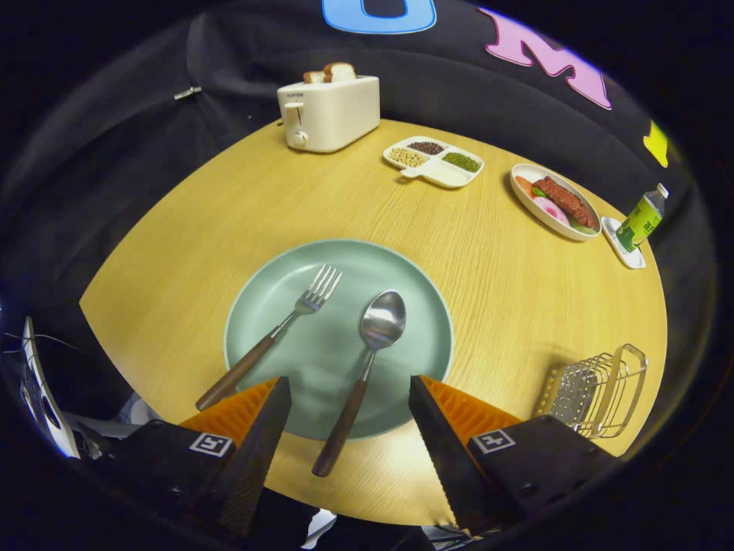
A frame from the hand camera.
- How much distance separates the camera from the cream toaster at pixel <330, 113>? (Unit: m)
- Roughly 0.328 m from the viewpoint.
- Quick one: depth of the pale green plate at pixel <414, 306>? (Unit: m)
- 0.230 m or so.
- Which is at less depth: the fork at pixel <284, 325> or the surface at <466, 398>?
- That would be the surface at <466, 398>.
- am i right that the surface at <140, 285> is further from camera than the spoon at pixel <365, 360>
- Yes
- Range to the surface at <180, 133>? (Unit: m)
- Somewhere near 0.515 m.
